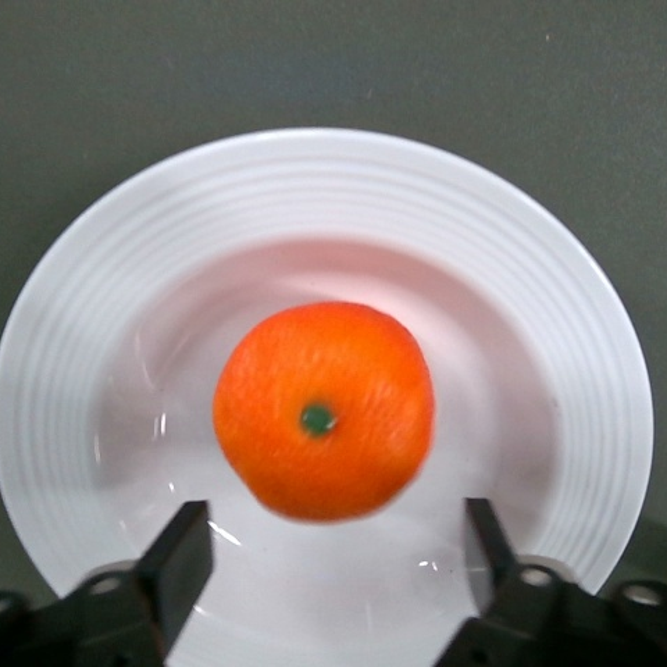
If I'm looking through this camera, how far away is the plate at (x=246, y=228)? Answer in cm. A rough figure will do. Digits only. 16
Give the horizontal offset in the image from the fingertips to the plate at (x=246, y=228). Answer in cm. A rough figure will do. Digits only. Positive means right. -3
Tell me the up/down offset of the plate at (x=246, y=228) relative to the end effector's line of sight in the wrist image. Answer in cm. A rough figure will do. Digits only. Use signs: + is up. 10
